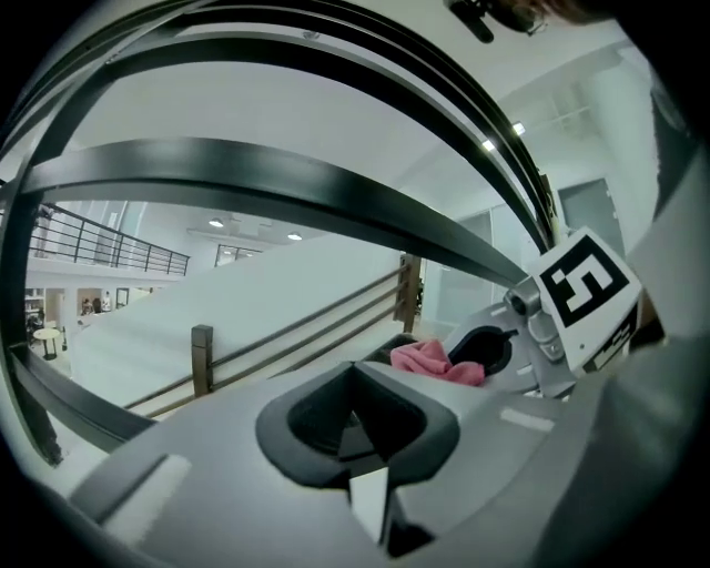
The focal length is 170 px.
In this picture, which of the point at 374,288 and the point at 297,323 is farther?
the point at 374,288

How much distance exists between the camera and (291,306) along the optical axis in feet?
4.466

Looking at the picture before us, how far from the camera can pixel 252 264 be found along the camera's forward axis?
1270mm

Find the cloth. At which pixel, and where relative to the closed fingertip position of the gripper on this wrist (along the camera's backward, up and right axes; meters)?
(427, 361), offset (-0.026, -0.017, 0.061)

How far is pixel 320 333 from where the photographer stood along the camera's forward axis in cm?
141.7

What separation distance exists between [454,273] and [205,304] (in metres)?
3.744

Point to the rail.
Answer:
[277, 183]

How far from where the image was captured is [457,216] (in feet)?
9.759

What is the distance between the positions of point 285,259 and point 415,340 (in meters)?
1.355

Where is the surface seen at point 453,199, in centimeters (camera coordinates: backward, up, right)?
(-305.9, 180.8, 219.7)

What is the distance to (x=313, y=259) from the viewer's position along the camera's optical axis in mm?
1455

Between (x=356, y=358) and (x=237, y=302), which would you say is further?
(x=356, y=358)

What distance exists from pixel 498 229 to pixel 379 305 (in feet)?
8.444

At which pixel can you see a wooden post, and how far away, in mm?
(201, 355), 994 mm

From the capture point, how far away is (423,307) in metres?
3.141

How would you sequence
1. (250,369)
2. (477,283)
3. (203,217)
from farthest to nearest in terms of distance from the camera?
(203,217) > (477,283) > (250,369)

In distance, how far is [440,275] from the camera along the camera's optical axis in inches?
128.95

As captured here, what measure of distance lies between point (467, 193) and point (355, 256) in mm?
3002

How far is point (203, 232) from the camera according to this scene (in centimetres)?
512.8

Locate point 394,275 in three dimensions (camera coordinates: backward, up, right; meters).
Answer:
(-1.711, 0.077, 0.452)
